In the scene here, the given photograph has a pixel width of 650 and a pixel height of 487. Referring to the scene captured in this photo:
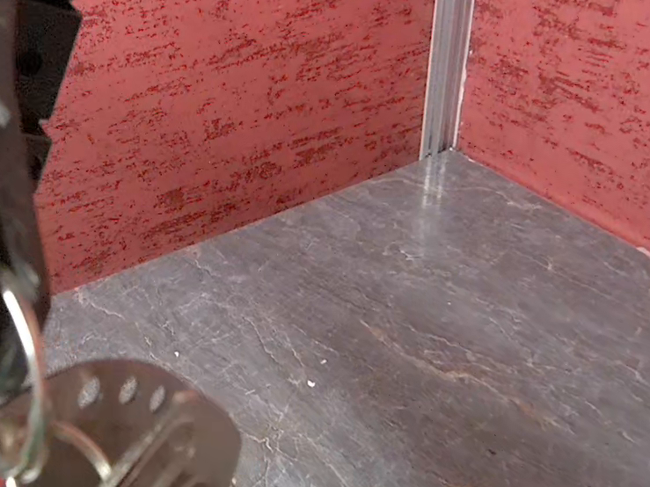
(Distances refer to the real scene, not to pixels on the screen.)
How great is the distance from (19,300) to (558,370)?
1.938ft

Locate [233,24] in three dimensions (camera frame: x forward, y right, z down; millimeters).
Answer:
(682, -109, -240)

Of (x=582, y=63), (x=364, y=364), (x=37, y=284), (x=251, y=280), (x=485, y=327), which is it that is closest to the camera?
(x=37, y=284)

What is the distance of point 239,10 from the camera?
0.679 meters

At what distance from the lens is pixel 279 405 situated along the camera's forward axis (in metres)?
0.541

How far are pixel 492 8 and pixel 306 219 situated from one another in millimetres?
341

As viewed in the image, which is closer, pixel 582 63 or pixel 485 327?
pixel 485 327

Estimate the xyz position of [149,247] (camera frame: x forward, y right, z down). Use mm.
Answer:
(756, -234, 5)

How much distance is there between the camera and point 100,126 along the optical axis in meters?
0.640

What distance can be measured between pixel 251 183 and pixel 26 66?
0.678 meters

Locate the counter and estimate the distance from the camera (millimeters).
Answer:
[527,446], 528 millimeters

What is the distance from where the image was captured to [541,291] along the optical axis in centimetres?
67.8

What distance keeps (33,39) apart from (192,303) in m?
0.533

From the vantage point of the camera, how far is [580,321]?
0.643 meters

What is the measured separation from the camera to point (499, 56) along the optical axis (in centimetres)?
83.2

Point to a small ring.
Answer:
(32,336)

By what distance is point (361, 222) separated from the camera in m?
0.769

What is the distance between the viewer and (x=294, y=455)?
0.504 metres

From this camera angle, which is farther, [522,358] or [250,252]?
[250,252]
